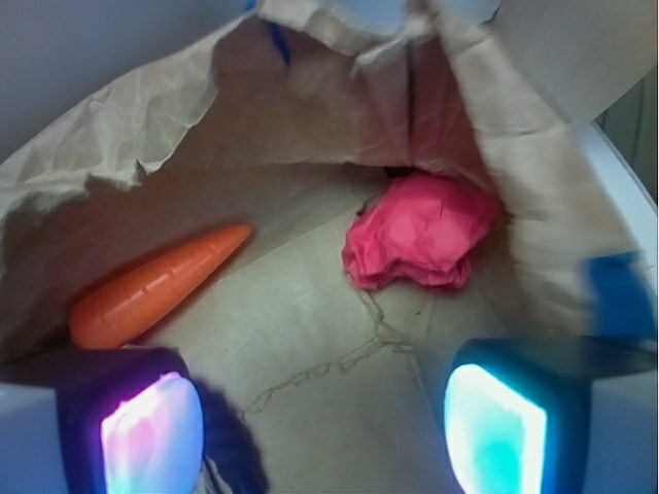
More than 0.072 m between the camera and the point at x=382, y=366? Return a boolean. true
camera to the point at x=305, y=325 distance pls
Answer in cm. about 16.7 cm
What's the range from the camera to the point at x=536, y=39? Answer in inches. about 6.2 in
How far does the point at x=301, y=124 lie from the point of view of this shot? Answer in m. about 0.120 m
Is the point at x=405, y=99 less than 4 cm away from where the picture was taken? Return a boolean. false
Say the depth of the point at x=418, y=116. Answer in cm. about 10.0 cm
